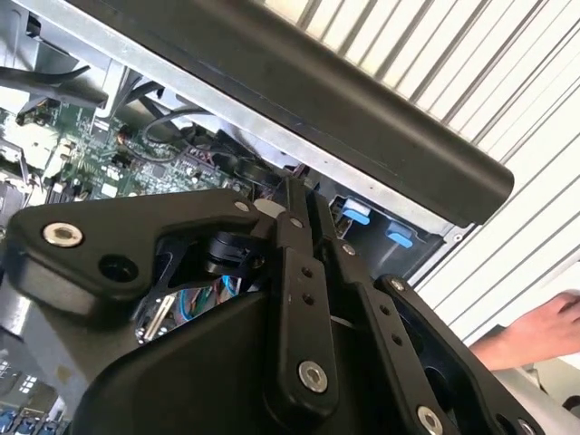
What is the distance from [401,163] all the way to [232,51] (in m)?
0.10

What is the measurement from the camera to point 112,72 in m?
0.16

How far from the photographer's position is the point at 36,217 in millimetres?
69

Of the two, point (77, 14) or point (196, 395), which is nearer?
point (196, 395)

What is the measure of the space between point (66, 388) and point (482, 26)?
355 millimetres

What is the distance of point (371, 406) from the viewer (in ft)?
0.24

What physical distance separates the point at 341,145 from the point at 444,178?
0.186 ft

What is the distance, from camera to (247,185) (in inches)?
13.90

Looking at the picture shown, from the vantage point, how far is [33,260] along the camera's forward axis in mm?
62

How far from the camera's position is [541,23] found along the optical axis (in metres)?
0.29

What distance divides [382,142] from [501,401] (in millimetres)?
119

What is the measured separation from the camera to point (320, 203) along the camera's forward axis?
5.96 inches

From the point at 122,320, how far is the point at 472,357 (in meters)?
0.09

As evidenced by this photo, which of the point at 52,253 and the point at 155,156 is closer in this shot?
the point at 52,253

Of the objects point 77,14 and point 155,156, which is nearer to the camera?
point 77,14

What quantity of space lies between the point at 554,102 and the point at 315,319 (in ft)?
1.18

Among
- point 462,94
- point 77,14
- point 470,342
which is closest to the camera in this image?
point 77,14

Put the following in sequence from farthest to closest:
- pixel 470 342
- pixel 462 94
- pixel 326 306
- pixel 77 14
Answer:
pixel 470 342, pixel 462 94, pixel 77 14, pixel 326 306

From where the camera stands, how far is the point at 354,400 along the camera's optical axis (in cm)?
7.3

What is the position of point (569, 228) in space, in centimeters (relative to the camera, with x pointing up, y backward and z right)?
(-1.4, -40.0, 31.7)

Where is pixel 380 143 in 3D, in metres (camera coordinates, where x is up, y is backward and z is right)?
(0.035, -0.173, 0.044)

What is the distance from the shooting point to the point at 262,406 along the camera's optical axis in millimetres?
64

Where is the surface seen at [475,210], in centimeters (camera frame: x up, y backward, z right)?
(0.3, -19.0, 9.9)
